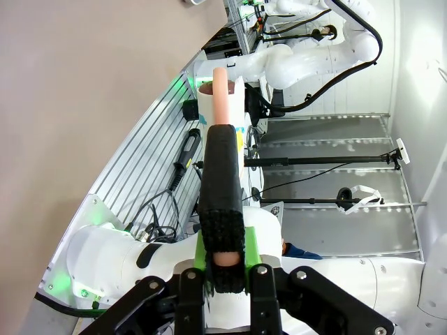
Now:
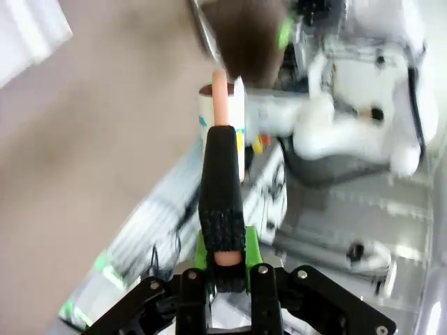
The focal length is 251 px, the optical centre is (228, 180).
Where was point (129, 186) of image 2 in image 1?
[133, 88]
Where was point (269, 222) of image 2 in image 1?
[253, 190]
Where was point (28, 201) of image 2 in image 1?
[34, 63]
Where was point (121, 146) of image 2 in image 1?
[125, 44]
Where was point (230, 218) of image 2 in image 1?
on the gripper
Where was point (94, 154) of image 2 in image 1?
[103, 41]
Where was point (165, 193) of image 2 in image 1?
[154, 144]
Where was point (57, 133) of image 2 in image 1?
[74, 9]
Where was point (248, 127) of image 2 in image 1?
hidden
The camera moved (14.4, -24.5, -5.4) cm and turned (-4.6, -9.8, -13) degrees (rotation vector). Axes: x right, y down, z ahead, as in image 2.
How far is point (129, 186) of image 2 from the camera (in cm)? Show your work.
In image 1: (133, 88)
Lens distortion: too large to triangulate
Depth ≈ 48.3 cm
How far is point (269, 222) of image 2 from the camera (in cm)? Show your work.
In image 1: (253, 190)
Lens distortion: small
Without the rotation = (253, 190) rotated by (4.6, 9.8, 13) degrees = (296, 180)
Disparity in y = 180 - 222 = -42 px
Pixels from centre = 180 - 180 = 0 px
Depth = (focal length × move down - pixels from centre × move ahead) / disparity = (251 × (-24.5) - 0 × (-5.4)) / (-42) = (-6149.5 - 0) / (-42) = -6149.5 / (-42) = 146.4 cm
